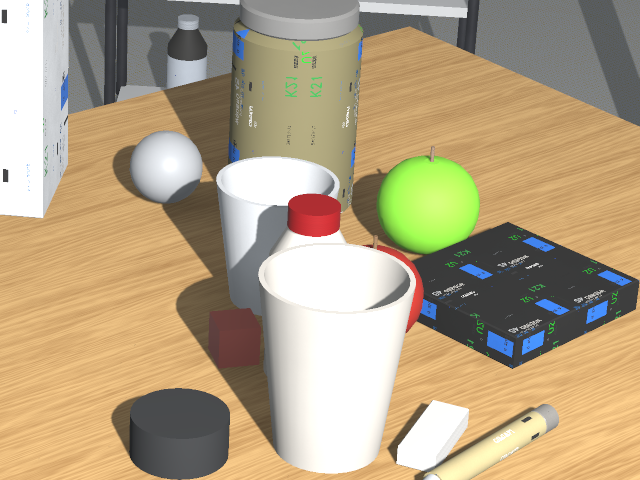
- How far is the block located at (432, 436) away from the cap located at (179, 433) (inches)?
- Approx. 5.5 inches.
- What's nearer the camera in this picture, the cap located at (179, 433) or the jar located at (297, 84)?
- The cap.
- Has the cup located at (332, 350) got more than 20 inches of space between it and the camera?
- Yes.
